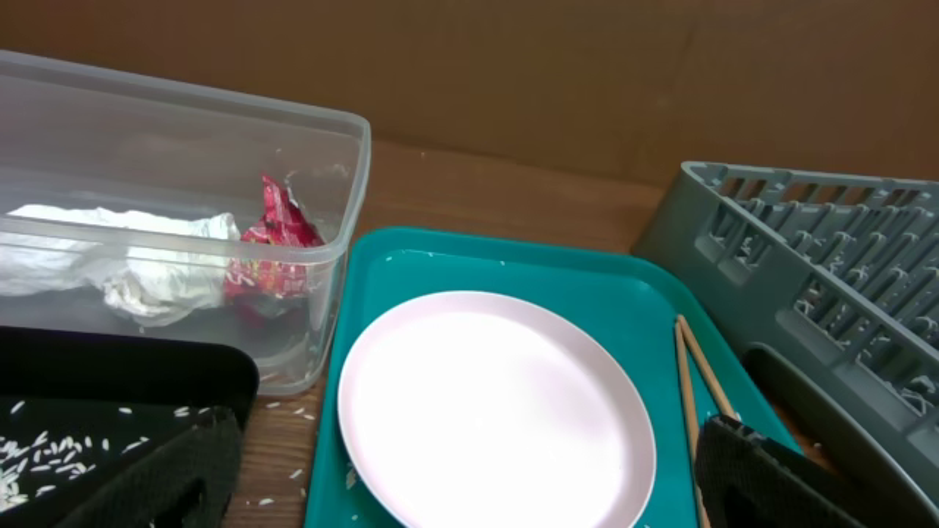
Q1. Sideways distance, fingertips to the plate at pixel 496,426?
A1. 0.6 inches right, roughly.

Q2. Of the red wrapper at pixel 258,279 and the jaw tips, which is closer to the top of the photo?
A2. The red wrapper at pixel 258,279 is nearer the top of the photo than the jaw tips.

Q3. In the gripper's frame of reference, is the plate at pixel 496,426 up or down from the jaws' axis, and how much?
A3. The up/down move of the end effector in its own frame that lines it up with the plate at pixel 496,426 is 5.4 inches down.

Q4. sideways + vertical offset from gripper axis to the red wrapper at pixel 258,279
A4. It's 3.9 inches left and 1.3 inches down in the gripper's frame.

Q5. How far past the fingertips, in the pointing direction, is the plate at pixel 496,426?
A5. I'd say 5.6 inches.

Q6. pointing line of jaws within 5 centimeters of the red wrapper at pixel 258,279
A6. No

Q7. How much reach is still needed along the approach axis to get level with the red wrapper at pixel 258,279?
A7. Still 5.1 inches.

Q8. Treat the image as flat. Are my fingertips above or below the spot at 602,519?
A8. The fingertips appear above the spot at 602,519 in the image.

